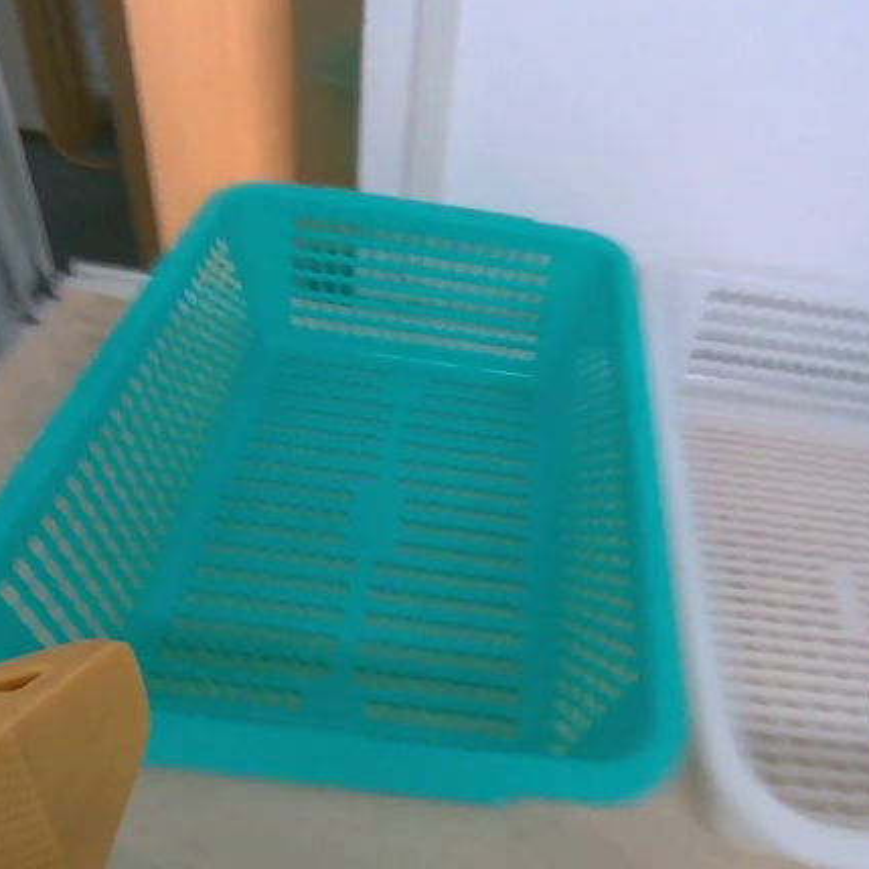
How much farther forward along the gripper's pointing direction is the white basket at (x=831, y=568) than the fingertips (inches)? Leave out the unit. 11.4
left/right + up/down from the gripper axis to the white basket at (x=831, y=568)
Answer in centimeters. 18.9 right; 22.5 down
